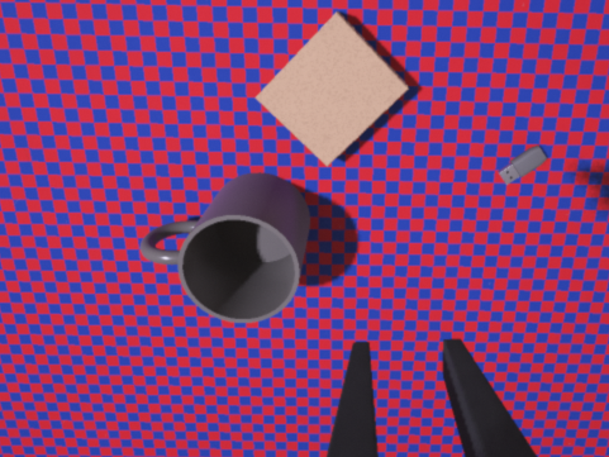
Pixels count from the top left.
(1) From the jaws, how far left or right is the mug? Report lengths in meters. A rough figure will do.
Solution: Left by 0.10 metres.
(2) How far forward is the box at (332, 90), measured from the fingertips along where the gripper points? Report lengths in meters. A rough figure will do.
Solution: 0.28 metres.
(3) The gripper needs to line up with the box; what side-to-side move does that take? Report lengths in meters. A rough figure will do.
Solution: Left by 0.02 metres.
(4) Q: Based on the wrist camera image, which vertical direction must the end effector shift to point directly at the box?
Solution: Up.
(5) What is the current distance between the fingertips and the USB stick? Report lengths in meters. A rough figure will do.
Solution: 0.33 metres.
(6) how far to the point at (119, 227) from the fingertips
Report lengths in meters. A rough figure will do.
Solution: 0.38 metres.
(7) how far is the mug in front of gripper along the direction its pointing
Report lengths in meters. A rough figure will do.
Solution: 0.31 metres.
